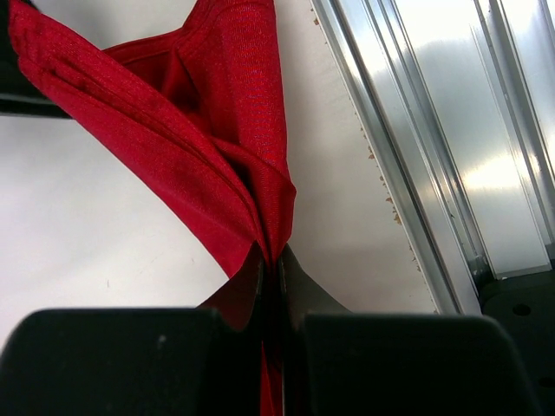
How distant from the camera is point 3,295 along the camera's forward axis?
0.330 meters

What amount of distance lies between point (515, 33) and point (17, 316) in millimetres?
439

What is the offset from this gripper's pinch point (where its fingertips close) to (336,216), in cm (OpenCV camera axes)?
(3.2, -1.5, 1.9)

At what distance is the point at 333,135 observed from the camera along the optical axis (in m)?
0.153

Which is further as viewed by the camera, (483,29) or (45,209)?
(45,209)

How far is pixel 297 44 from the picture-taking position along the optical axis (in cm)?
14.4

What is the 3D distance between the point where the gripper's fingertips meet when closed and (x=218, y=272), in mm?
74

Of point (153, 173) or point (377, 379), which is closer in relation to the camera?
point (377, 379)

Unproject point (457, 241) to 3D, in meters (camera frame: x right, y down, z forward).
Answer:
(0.080, 0.014, 0.151)

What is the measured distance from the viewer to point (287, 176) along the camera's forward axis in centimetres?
13.1

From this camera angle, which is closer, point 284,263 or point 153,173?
point 284,263

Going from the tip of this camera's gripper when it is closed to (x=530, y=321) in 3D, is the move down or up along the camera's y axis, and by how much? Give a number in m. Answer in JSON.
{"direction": "down", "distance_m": 0.031}

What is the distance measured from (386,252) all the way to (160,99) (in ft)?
0.403

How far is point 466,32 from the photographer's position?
0.395 feet

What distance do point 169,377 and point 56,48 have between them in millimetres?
159

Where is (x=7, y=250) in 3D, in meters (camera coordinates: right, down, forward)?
(-0.237, 0.035, 0.294)

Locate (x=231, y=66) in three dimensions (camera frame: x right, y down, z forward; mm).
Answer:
(-18, -55, 131)

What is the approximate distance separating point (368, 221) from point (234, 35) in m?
0.099

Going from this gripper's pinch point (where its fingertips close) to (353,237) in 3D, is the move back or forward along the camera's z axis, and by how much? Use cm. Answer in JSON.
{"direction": "forward", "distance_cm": 2.0}

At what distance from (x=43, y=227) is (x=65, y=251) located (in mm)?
25

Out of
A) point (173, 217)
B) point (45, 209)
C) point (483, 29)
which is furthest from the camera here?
point (45, 209)

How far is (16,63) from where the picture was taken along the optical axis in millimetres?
134

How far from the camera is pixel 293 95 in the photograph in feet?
0.501

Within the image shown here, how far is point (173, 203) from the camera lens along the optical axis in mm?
159

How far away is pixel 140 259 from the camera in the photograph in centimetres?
23.5

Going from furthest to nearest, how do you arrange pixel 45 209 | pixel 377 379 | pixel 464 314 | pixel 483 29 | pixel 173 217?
pixel 45 209 → pixel 173 217 → pixel 464 314 → pixel 483 29 → pixel 377 379
